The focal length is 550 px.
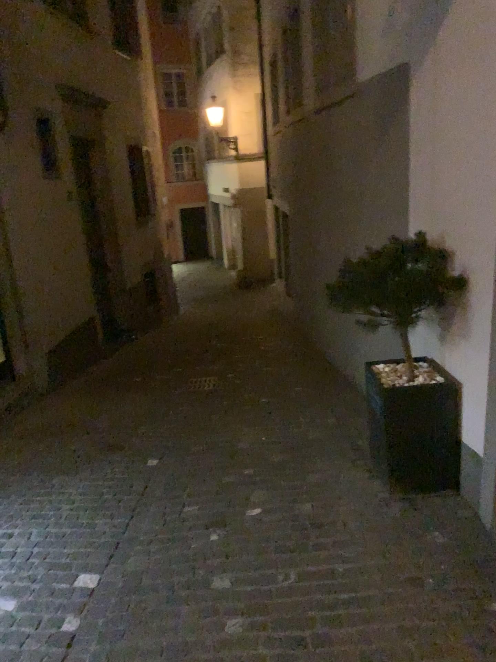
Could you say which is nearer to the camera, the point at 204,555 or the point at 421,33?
the point at 204,555

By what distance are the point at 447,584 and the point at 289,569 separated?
710 mm

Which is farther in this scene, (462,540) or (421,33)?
(421,33)

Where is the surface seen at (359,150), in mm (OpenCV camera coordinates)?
(936, -1448, 4586)

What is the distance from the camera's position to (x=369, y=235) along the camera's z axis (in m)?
4.47

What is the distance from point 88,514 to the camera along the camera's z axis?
3.32 meters

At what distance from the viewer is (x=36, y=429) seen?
4.78m

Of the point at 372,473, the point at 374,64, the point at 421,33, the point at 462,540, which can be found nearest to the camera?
the point at 462,540

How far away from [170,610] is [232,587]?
297 mm

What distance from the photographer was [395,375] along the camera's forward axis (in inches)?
126

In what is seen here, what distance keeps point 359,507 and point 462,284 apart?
1377 millimetres

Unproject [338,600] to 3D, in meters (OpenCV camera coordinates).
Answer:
(0.40, 1.19, 2.38)

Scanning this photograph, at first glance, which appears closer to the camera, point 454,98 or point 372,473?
point 454,98

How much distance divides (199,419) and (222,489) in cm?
146

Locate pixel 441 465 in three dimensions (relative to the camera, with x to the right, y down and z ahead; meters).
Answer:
(1.15, 0.83, 3.23)

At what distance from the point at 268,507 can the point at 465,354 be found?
4.69ft

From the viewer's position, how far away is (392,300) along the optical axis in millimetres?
2900

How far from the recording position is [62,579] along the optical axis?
8.84ft

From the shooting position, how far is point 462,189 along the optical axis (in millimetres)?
2820

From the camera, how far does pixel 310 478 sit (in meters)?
3.60

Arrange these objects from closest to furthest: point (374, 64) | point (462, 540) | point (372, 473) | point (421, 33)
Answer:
1. point (462, 540)
2. point (421, 33)
3. point (372, 473)
4. point (374, 64)

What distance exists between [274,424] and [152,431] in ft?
3.42

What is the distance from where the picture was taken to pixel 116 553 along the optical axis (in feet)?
9.50
